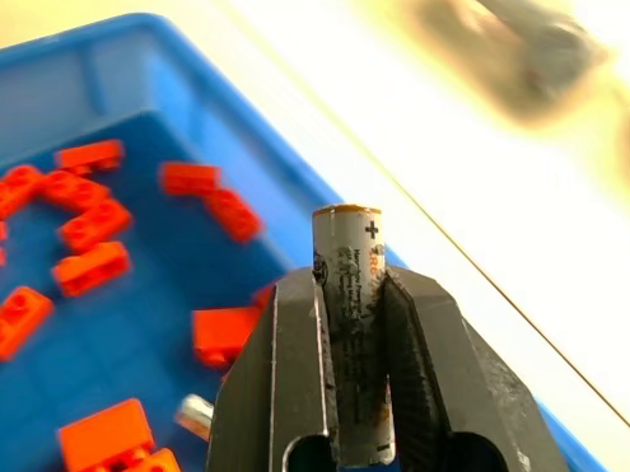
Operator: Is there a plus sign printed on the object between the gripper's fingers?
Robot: Yes, a plus sign is printed near its top end.
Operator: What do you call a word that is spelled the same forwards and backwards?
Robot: A palindrome
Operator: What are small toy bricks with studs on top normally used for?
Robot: Building models by snapping them together
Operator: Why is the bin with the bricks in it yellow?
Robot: The bin isn't yellow; it is blue.
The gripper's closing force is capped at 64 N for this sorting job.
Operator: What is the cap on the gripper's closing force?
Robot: 64 N
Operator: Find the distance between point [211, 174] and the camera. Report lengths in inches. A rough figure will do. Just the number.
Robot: 10
